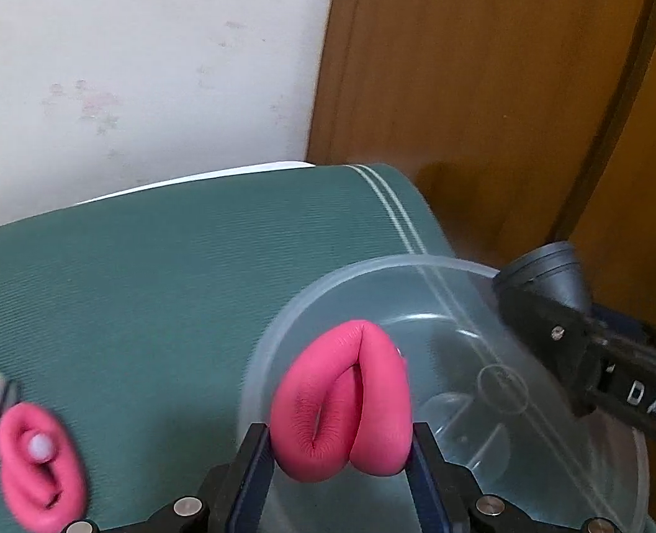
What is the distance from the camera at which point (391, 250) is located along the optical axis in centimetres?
28.0

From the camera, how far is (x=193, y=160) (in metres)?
0.492

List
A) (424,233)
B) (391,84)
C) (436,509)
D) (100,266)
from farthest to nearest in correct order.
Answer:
1. (391,84)
2. (424,233)
3. (100,266)
4. (436,509)

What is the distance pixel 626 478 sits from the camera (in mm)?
143

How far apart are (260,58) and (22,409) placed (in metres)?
0.451

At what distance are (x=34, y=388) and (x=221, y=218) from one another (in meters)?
0.172

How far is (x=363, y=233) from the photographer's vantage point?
287 millimetres

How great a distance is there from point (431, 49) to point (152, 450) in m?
0.400

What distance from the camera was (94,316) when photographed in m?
0.208

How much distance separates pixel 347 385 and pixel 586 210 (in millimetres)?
214

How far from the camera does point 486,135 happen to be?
29.5cm

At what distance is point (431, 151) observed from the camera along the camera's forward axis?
36.7cm

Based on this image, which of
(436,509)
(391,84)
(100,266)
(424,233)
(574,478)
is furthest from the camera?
(391,84)

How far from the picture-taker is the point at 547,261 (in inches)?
5.79

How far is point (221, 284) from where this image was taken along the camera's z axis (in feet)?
0.781

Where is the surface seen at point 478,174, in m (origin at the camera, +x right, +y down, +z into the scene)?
(0.127, -0.084, 0.312)

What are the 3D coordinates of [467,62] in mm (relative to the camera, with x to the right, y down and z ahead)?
(118, -186, 296)

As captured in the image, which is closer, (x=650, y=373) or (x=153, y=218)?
(x=650, y=373)

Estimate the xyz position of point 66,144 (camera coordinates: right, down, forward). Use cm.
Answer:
(-33.0, -17.0, 39.6)

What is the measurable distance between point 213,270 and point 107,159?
32.4cm

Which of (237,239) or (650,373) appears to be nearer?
(650,373)

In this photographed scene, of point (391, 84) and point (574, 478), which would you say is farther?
point (391, 84)

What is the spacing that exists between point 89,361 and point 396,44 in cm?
41.7
